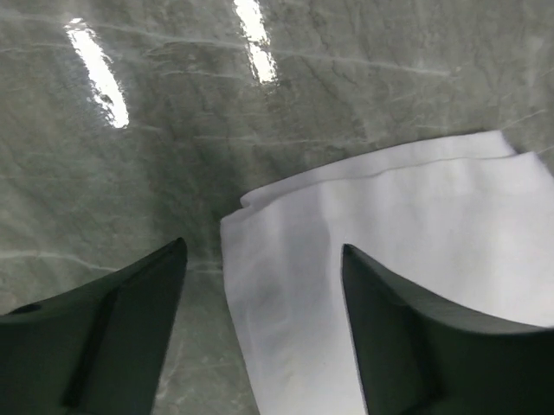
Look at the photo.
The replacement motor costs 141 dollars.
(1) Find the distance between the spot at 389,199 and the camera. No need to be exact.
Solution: About 175mm from the camera.
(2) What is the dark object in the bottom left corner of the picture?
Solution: It is one of the gripper's own fingers.
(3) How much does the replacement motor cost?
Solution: 141 dollars
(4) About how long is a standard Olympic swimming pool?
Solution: 50 metres
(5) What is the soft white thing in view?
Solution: It is a piece of folded white cloth.
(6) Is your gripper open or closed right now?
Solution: It is open.
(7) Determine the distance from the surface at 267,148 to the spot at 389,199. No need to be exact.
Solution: That's roughly 70mm.
